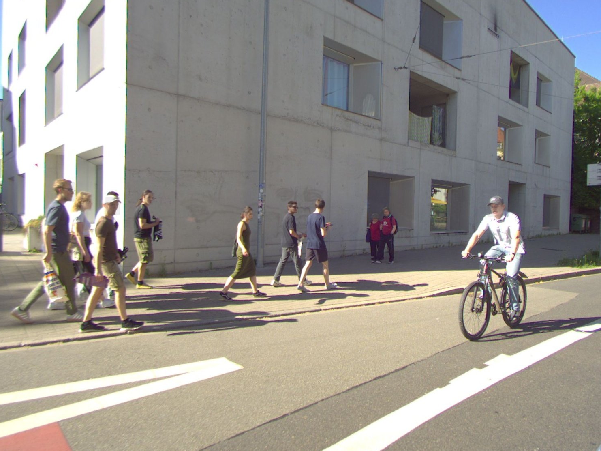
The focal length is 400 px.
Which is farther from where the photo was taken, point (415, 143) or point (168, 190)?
point (415, 143)

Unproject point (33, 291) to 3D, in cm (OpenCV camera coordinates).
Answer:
(-361, 86, 563)

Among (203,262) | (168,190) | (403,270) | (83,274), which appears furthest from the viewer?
(403,270)

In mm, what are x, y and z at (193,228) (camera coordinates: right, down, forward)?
(-2428, 73, 9279)

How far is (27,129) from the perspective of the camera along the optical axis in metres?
18.2

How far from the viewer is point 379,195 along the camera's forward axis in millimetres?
13997

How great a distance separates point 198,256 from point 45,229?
411 centimetres

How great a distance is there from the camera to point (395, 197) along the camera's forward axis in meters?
14.8

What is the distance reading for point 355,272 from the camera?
9.91m

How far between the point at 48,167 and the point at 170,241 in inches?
368

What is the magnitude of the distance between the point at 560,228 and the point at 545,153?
17.1 feet

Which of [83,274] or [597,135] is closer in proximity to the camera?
[83,274]

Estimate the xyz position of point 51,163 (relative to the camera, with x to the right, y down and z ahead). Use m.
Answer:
(-9.25, -2.24, 15.30)

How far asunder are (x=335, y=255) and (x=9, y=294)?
26.1ft

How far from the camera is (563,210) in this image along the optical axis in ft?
86.1

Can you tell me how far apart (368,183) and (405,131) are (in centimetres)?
273

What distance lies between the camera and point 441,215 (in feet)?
56.9

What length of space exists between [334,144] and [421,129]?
218 inches

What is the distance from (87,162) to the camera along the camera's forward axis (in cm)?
1154

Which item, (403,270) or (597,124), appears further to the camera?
(597,124)

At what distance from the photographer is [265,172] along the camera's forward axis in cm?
1047

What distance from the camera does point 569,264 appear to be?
39.0 ft

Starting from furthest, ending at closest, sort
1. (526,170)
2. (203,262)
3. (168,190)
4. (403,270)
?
1. (526,170)
2. (403,270)
3. (203,262)
4. (168,190)
